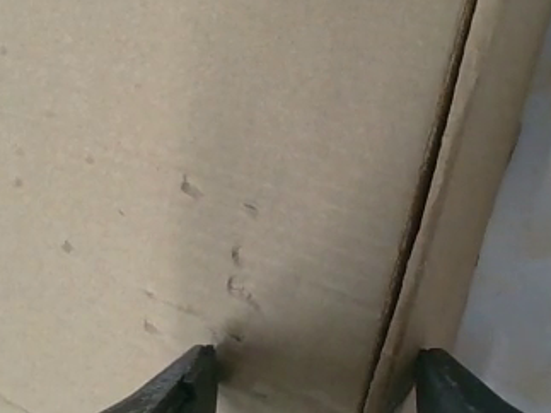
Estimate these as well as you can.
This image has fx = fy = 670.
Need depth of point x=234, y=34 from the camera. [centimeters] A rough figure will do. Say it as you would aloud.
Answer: Fourteen centimetres
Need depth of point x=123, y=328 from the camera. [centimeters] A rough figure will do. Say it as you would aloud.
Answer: Sixteen centimetres
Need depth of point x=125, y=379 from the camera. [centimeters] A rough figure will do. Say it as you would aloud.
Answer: Sixteen centimetres
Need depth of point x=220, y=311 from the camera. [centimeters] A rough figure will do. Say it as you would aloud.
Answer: Fourteen centimetres
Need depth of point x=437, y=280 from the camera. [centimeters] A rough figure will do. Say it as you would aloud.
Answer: Fourteen centimetres
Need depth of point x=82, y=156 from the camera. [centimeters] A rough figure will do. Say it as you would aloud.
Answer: Sixteen centimetres
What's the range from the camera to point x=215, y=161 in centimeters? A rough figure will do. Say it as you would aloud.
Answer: Fourteen centimetres
